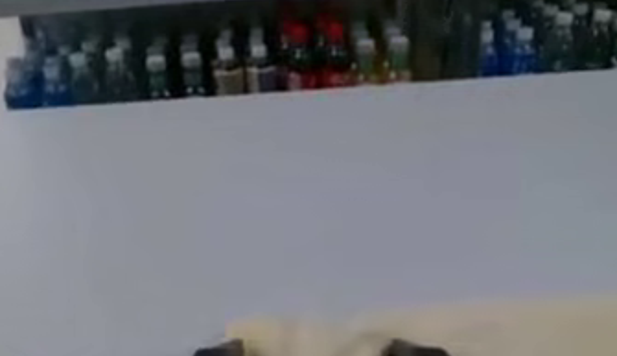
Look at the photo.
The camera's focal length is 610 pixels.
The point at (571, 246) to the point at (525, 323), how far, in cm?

6.3 cm

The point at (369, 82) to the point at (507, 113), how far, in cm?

89.7 cm

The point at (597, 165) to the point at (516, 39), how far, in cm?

103.5 cm

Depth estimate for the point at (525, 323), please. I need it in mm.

246 mm

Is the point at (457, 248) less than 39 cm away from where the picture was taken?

yes

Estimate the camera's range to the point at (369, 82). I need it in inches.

51.3 in

